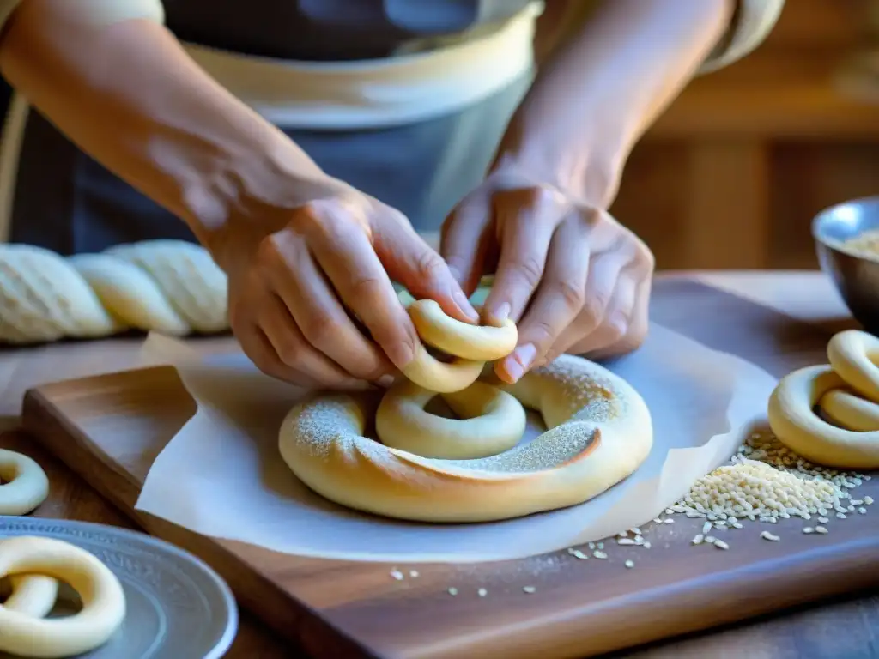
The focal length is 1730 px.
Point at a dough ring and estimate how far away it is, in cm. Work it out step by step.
Location: (481, 484)
Edges: (294, 471), (651, 434)
Span in the image = sqrt((651 - 294)^2 + (471 - 434)^2) = 359 px
Actual span ≈ 16.5 cm
Depth = focal length * actual span / span in the image = 1730 * 16.5 / 359 = 79.5 cm
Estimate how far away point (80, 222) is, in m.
1.156
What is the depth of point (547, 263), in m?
0.890
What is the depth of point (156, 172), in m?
0.925
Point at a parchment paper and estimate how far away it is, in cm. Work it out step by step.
Location: (302, 522)
Edges: (144, 486), (764, 416)
Span in the image = sqrt((764 - 144)^2 + (486 - 416)^2) = 624 px
Actual span ≈ 29.8 cm
Depth = focal length * actual span / span in the image = 1730 * 29.8 / 624 = 82.6 cm
